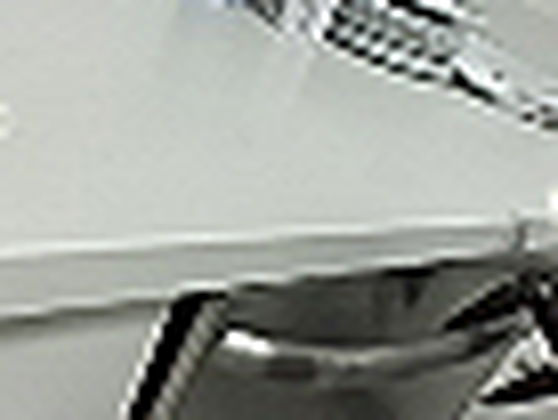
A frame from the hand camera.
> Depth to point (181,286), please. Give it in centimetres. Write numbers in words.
Forty-two centimetres.
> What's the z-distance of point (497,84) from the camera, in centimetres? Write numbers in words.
One hundred twenty centimetres.
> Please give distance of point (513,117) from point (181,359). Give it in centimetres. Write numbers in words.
Eighty-six centimetres.
